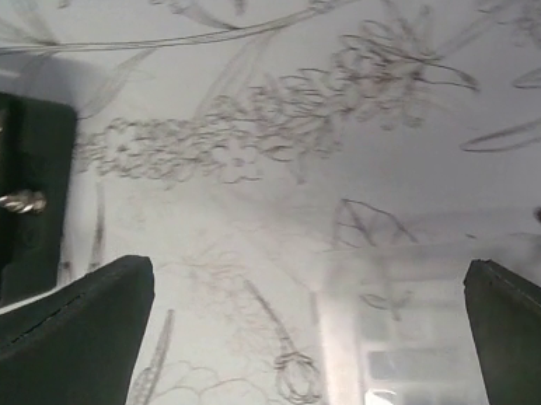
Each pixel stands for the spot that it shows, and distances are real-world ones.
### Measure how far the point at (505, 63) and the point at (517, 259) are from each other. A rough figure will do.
about 7cm

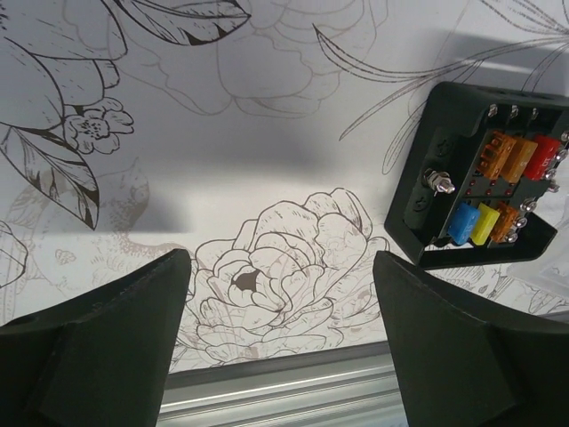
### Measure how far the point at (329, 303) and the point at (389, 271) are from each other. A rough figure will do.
about 10cm

